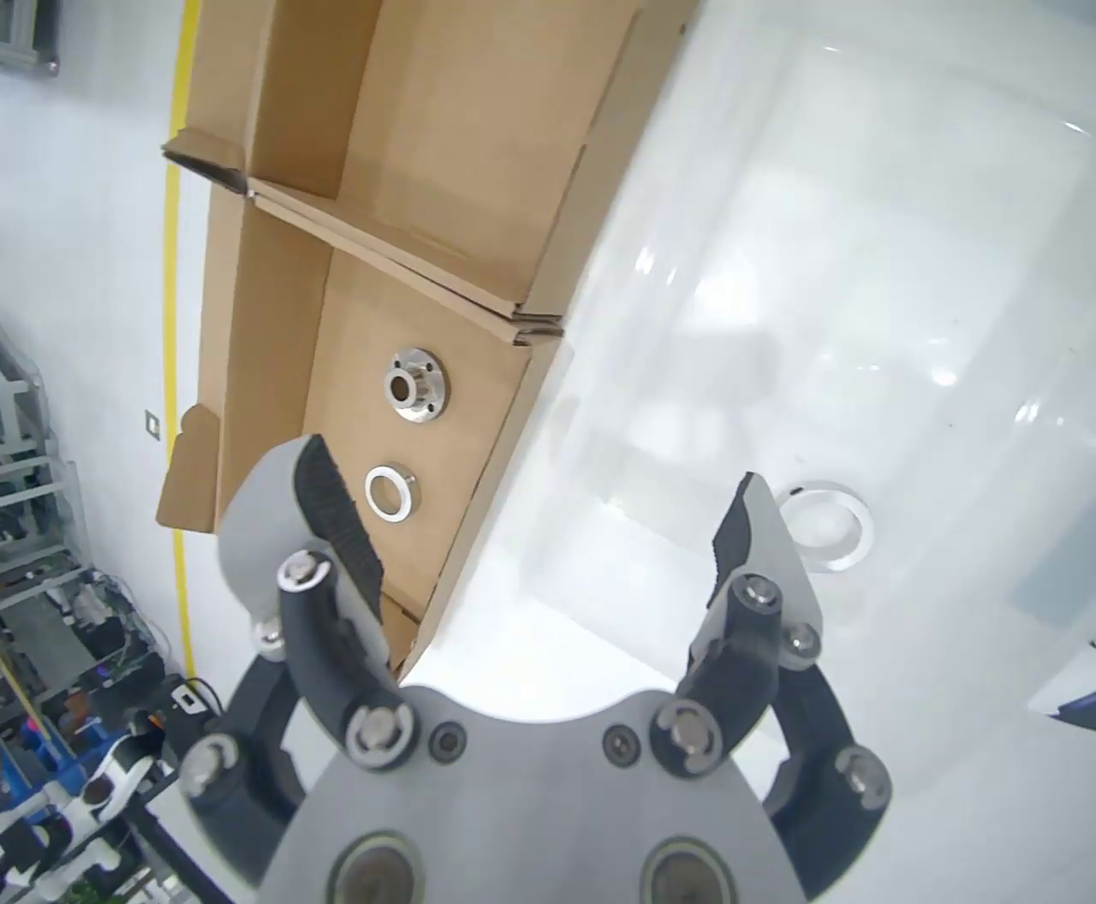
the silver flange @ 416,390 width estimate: 46 mm
